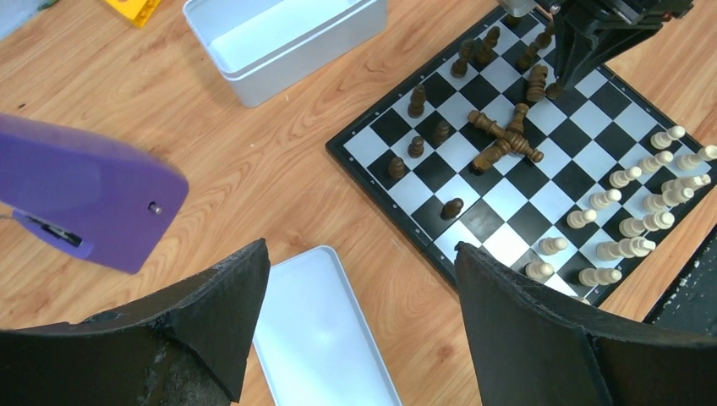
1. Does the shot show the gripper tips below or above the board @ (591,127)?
below
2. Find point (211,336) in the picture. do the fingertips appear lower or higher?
higher
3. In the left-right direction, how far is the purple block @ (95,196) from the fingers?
20.6 cm to the left
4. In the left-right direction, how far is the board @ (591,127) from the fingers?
22.9 cm to the right
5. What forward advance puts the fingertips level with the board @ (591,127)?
21.2 cm
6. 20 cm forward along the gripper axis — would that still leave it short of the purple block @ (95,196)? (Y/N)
N
